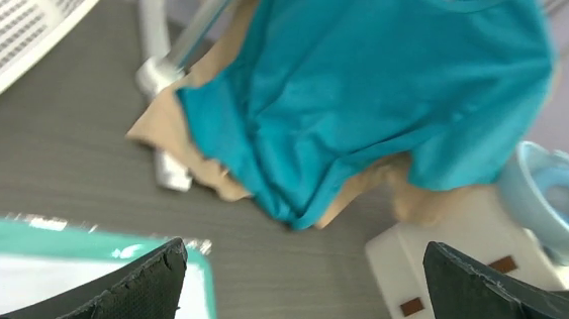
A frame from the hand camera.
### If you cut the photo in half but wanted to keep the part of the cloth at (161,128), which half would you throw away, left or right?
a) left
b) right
b) right

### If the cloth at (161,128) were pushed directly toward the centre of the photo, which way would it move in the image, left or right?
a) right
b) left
a) right

